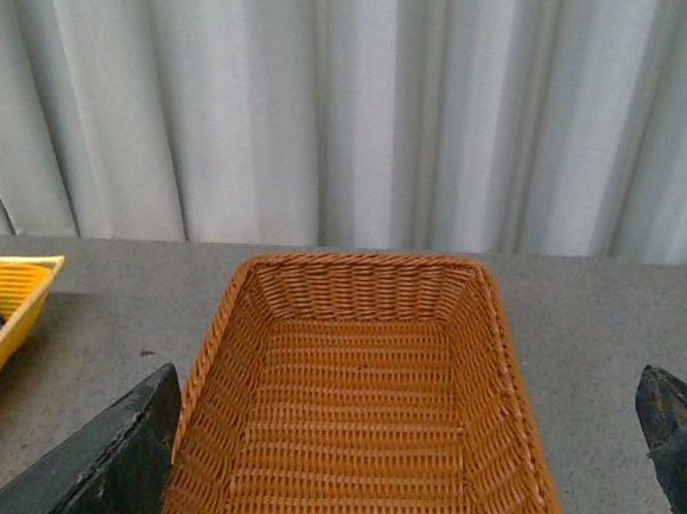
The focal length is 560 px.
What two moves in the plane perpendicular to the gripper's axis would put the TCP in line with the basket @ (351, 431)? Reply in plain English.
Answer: To center the basket @ (351, 431) on the tool axis, the gripper moves 0.009 metres to the left and 0.265 metres down.
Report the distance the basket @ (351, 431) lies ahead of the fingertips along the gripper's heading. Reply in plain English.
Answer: The axial distance from the jaws to the basket @ (351, 431) is 0.229 metres.
